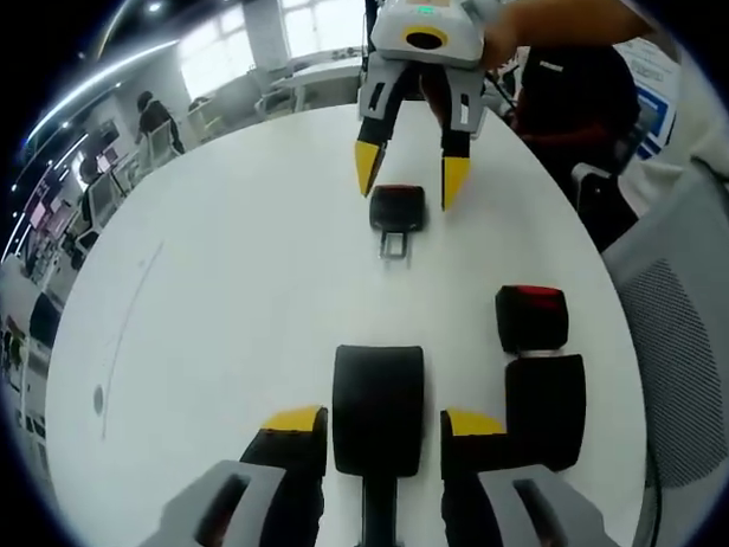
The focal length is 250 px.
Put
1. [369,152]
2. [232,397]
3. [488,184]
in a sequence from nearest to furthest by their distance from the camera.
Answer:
[232,397], [369,152], [488,184]

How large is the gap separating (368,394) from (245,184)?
33.0 cm

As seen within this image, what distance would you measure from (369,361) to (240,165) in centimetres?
39.9

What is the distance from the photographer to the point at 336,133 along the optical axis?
0.39m

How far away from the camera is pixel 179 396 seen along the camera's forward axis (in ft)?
0.50

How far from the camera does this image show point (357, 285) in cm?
19.6

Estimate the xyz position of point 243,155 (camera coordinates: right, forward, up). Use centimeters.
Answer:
(-23.0, 39.7, 22.4)

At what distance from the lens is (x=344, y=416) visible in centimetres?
11.8

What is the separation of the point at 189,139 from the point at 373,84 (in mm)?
3140

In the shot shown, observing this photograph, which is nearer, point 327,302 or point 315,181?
point 327,302

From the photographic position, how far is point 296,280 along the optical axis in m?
0.21

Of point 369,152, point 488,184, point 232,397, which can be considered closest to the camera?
point 232,397

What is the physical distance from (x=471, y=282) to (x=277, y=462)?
178 mm

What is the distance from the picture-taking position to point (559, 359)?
113 millimetres

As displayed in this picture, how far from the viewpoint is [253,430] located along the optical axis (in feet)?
0.45

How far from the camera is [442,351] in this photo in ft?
0.52

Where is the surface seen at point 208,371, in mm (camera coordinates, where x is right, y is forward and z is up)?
(-128, 165, -77)

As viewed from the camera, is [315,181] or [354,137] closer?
[315,181]

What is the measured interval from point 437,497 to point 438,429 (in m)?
0.05

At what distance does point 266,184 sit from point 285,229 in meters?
0.11

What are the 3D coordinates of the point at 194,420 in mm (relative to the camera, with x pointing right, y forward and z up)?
(-138, 140, -113)

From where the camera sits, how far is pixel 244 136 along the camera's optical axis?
1.578 ft

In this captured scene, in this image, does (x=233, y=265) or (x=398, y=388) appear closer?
(x=398, y=388)
